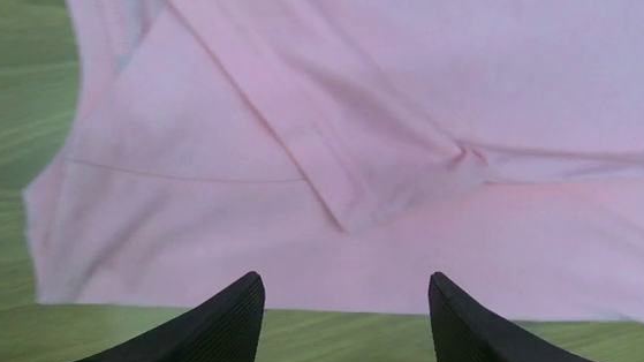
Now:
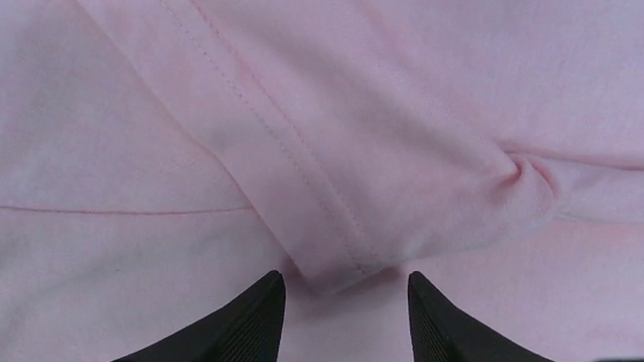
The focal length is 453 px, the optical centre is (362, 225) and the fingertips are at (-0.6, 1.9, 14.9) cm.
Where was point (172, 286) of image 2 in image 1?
[253, 229]
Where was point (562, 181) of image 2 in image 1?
[489, 158]
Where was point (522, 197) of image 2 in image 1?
[465, 167]
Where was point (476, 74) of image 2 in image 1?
[437, 99]
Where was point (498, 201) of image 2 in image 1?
[452, 170]
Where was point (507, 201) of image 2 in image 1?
[457, 169]
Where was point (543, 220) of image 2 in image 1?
[481, 181]
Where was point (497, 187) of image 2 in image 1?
[451, 162]
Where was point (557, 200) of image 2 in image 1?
[486, 169]
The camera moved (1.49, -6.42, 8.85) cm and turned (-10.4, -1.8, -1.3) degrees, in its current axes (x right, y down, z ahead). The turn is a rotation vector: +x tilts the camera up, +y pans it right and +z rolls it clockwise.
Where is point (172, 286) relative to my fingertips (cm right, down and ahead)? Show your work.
Match in image 1: (253, 229)
Lens distortion: small
Without the rotation = (253, 229) rotated by (10.4, 1.8, 1.3) degrees = (267, 144)
Shift in y = 144 - 286 = -142 px
Pixels from centre = 144 - 225 = -81 px
Depth = (focal length * move down - pixels from centre * move ahead) / shift = (453 * (-6.42) - (-81) * 8.85) / (-142) = (-2908.26 - (-716.85)) / (-142) = -2191.41 / (-142) = 15.4 cm
Right of the camera = (x - centre x) * depth / focal length = (172 - 362) * 15.4 / 453 = -6.5 cm
Down from the camera = (y - centre y) * depth / focal length = (286 - 225) * 15.4 / 453 = 2.1 cm
From the fingertips = (right, down, depth) - fingertips = (-6.5, 2.1, 15.4) - (-0.6, 1.9, 14.9) = (-5.9, 0.2, 0.5) cm
Between the fingers? no
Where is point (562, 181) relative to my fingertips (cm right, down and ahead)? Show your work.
Match in image 1: (489, 158)
Lens distortion: small
Without the rotation = (489, 158) rotated by (10.4, 1.8, 1.3) degrees = (513, 73)
Shift in y = 73 - 181 = -108 px
Pixels from centre = 73 - 225 = -152 px
Depth = (focal length * move down - pixels from centre * move ahead) / shift = (453 * (-6.42) - (-152) * 8.85) / (-108) = (-2908.26 - (-1345.2)) / (-108) = -1563.06 / (-108) = 14.5 cm
Right of the camera = (x - centre x) * depth / focal length = (562 - 362) * 14.5 / 453 = 6.4 cm
Down from the camera = (y - centre y) * depth / focal length = (181 - 225) * 14.5 / 453 = -1.4 cm
From the fingertips = (right, down, depth) - fingertips = (6.4, -1.4, 14.5) - (-0.6, 1.9, 14.9) = (7.0, -3.3, -0.4) cm
Between the fingers? no
